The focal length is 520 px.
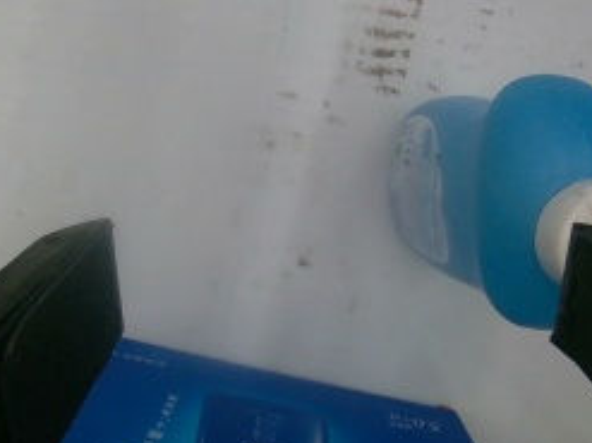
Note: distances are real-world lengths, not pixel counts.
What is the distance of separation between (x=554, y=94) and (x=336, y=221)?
0.567ft

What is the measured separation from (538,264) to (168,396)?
0.665ft

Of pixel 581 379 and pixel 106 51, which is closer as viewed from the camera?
pixel 106 51

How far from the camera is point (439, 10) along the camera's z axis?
307mm

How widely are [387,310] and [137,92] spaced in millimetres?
206

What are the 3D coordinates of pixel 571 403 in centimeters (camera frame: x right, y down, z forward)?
(18.0, 11.9, 34.5)

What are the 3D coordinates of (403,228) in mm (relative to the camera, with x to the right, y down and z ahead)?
(64, 4, 310)

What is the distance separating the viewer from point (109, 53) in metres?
0.309

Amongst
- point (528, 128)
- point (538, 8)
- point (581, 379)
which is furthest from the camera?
point (581, 379)

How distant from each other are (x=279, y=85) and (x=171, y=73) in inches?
2.58

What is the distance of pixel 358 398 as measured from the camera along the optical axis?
0.328 metres

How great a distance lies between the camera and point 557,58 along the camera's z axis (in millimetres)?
313

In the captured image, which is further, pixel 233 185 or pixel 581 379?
pixel 581 379

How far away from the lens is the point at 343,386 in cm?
34.1

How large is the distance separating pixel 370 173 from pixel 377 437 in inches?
5.96

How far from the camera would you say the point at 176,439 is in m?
0.242

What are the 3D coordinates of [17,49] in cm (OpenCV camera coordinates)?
(-16.8, -10.4, 30.7)

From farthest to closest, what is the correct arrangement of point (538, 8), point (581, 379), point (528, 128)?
point (581, 379) → point (538, 8) → point (528, 128)

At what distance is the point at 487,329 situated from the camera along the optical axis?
0.337m

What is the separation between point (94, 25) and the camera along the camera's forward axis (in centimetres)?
30.6

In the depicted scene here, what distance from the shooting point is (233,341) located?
0.335 m

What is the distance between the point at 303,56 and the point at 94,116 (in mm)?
132

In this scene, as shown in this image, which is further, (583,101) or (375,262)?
(375,262)
